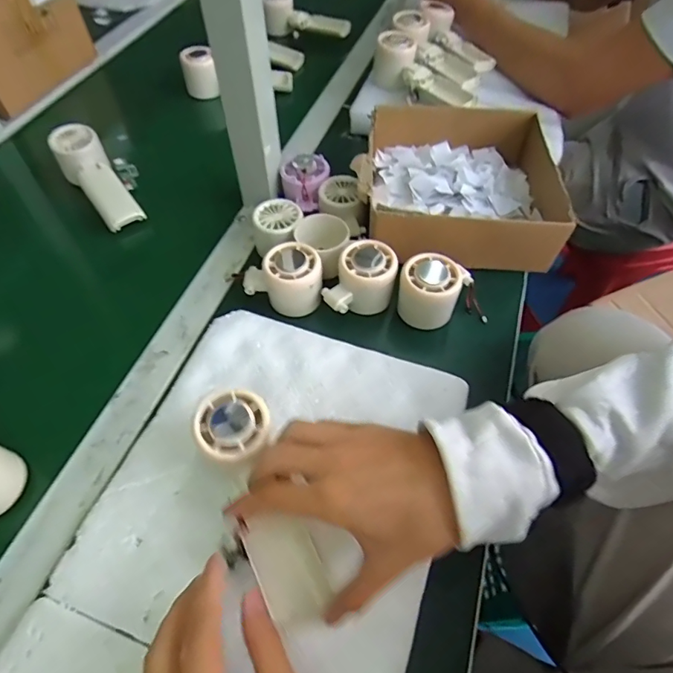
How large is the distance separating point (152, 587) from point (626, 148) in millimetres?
940

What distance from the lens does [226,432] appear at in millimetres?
330

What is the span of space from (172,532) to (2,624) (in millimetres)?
124

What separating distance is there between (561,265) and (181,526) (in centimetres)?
100.2

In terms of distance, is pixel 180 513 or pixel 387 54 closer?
pixel 180 513

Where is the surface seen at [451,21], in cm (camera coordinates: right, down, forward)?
(17.2, -47.2, 69.0)

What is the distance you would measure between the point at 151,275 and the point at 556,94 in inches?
30.63

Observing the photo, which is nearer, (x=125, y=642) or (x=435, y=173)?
(x=125, y=642)

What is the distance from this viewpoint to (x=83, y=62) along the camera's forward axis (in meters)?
0.74

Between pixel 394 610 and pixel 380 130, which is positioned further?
pixel 380 130

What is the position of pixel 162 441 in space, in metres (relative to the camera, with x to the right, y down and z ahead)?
(-0.145, 0.087, 0.382)

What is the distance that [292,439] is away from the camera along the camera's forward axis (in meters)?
0.31

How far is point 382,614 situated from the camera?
1.030 feet

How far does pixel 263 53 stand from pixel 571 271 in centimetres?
88.0

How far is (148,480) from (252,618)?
15.1cm

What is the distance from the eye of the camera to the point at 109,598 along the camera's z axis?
1.045ft

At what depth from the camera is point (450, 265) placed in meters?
0.43

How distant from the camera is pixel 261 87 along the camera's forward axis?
44.5 centimetres

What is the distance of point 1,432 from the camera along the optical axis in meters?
0.69

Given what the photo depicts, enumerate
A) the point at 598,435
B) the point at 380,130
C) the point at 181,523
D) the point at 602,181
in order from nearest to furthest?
the point at 598,435 → the point at 181,523 → the point at 380,130 → the point at 602,181

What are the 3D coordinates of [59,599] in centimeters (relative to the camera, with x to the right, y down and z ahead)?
(-19.2, 18.2, 31.8)

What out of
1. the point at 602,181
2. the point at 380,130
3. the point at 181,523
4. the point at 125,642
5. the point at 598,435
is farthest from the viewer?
the point at 602,181

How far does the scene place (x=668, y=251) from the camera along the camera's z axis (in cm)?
89.5
